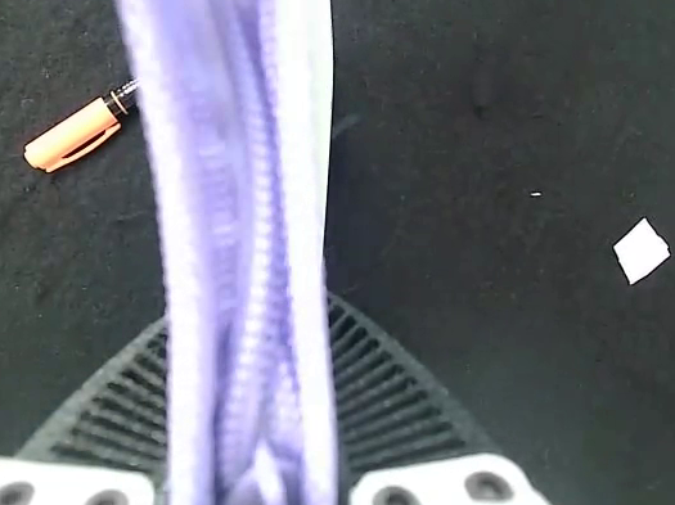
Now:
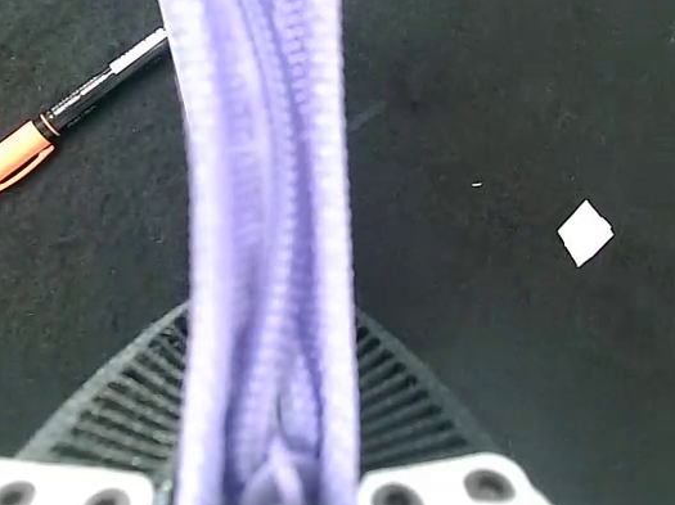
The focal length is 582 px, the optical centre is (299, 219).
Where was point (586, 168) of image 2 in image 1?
[647, 186]
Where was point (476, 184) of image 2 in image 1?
[535, 194]
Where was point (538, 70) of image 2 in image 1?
[607, 83]
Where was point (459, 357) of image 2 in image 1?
[503, 365]
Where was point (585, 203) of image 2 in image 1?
[643, 221]
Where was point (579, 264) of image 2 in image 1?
[632, 281]
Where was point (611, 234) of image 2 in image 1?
[667, 254]
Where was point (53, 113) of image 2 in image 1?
[123, 91]
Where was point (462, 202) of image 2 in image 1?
[519, 210]
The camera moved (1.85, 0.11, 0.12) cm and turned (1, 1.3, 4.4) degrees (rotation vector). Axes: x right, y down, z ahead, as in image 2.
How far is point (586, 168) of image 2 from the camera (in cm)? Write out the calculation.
Same point in image 1: (647, 186)
Lens distortion: small
With the camera's turn undone = (647, 186) rotated by (-1, -1.3, -4.4) degrees = (626, 171)
Parallax in x = 626 − 586 = 40 px
Pixels from centre = 626 − 299 = 327 px
Depth = (focal length × move right − pixels from centre × move ahead) / parallax = (582 × 1.85 − 327 × 0.12) / 40 = (1076.7 − 39.24) / 40 = 1037.46 / 40 = 25.9 cm
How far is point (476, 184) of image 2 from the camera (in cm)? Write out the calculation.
Same point in image 1: (535, 194)
Lens distortion: small
With the camera's turn undone = (535, 194) rotated by (-1, -1.3, -4.4) degrees = (517, 187)
Parallax in x = 517 − 476 = 41 px
Pixels from centre = 517 − 299 = 218 px
Depth = (focal length × move right − pixels from centre × move ahead) / parallax = (582 × 1.85 − 218 × 0.12) / 41 = (1076.7 − 26.16) / 41 = 1050.54 / 41 = 25.6 cm
